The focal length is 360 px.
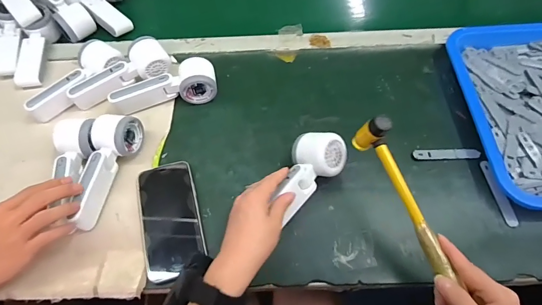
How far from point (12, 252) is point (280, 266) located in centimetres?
31.2

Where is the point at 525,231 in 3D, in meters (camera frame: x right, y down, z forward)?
(0.326, 0.101, 0.457)

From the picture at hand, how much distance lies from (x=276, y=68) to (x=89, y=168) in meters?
0.329

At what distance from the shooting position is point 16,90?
0.611 m

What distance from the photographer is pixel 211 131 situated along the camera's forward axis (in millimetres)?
562

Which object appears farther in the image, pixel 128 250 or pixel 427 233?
pixel 128 250

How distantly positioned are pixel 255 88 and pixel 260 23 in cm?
140.2

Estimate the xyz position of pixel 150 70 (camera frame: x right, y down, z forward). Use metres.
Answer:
(-0.201, -0.136, 0.594)

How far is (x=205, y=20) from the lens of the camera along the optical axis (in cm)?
182.2

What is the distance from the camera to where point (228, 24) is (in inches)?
73.32

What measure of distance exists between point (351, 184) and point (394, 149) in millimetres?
85

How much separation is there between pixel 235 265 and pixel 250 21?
1.691 metres

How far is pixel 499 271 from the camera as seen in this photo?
441mm

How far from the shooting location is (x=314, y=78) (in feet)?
1.990

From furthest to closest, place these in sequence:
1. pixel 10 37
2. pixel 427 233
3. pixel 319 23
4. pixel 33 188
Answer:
pixel 319 23, pixel 10 37, pixel 33 188, pixel 427 233

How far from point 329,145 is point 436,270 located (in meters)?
0.189

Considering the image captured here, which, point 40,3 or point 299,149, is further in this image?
point 40,3

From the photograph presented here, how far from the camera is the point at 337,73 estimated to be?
610 mm

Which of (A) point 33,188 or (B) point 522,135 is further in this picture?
(B) point 522,135

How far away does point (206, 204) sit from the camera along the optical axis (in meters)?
0.501

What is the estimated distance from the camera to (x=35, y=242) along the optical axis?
1.369 feet

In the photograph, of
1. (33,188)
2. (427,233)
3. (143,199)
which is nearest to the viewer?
(427,233)

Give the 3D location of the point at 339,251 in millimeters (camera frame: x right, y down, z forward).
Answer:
(88, 127, 459)
